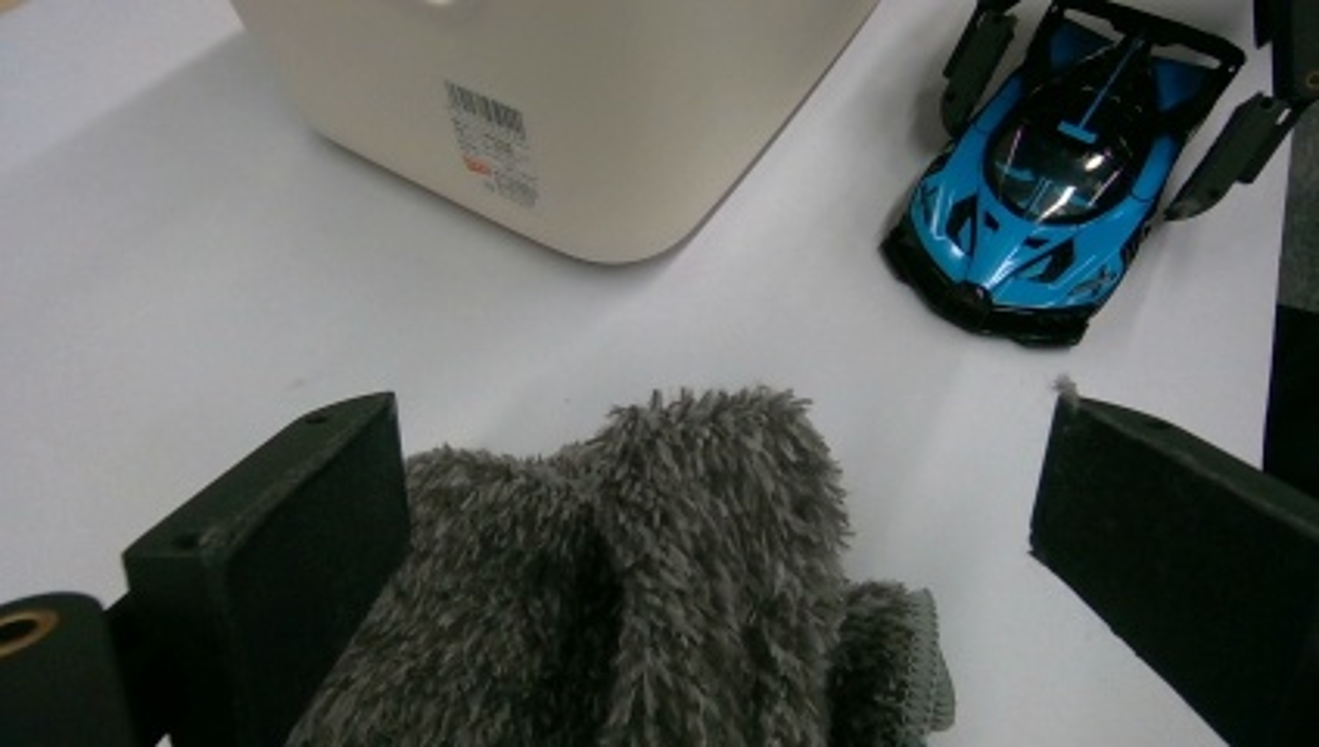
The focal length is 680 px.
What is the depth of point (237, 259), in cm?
22.8
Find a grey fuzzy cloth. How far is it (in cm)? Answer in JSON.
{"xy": [598, 605], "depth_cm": 12.3}
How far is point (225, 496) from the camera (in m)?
0.067
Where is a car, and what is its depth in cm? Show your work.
Location: (1018, 231)
Endpoints: (969, 115), (1151, 216)
Apparent span = sqrt((1151 - 969)**2 + (216 - 115)**2) = 208 px
True span ~ 6.6 cm
Depth = focal length * true span / apparent span = 680 * 6.6 / 208 = 21.6 cm
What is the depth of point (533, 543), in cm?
12.7
